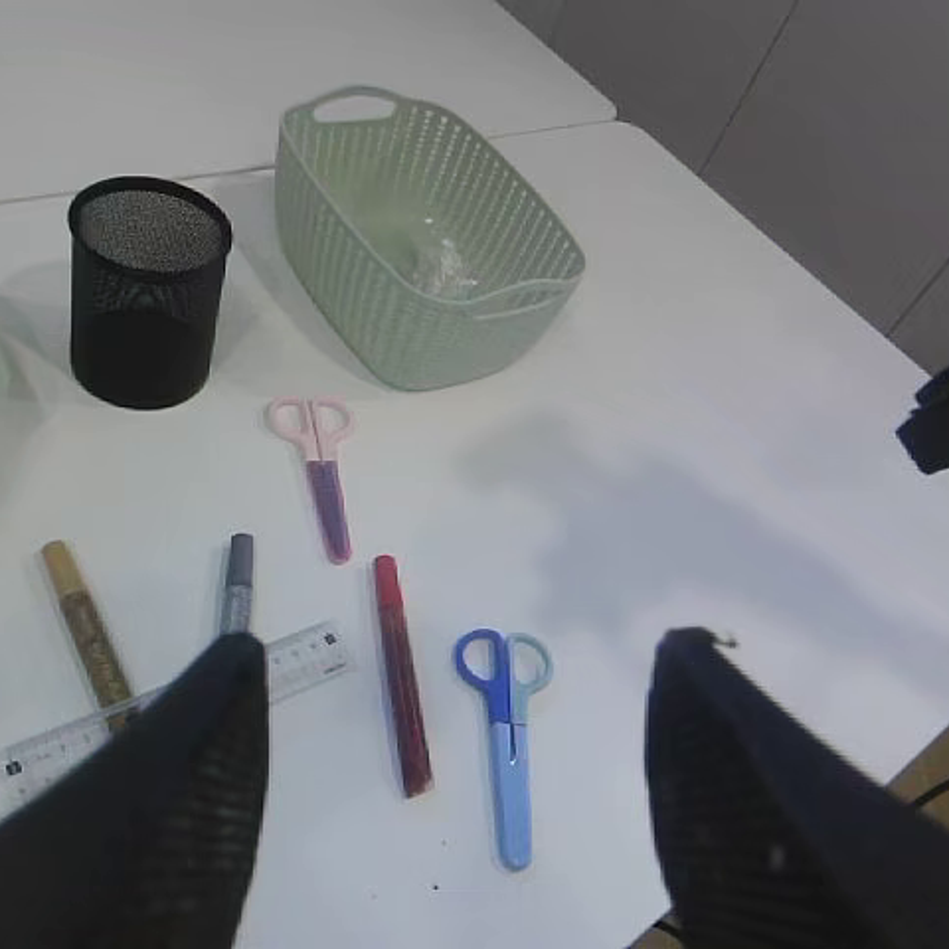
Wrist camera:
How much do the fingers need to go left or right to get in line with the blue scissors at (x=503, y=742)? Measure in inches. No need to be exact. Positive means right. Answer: 1
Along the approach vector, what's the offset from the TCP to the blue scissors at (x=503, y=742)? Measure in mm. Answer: 293
